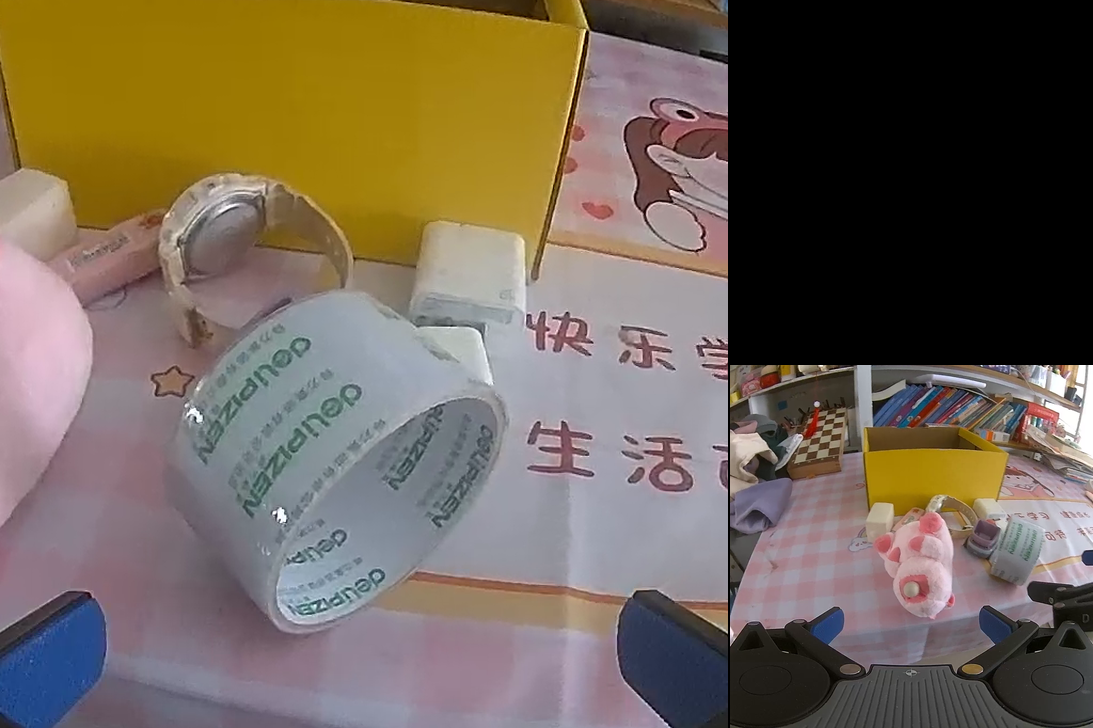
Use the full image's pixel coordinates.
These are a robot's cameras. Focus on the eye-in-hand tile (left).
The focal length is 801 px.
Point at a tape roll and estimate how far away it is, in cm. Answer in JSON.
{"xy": [337, 445], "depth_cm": 17.1}
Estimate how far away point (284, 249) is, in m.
0.35
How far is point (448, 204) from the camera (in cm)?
31.8
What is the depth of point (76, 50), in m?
0.29
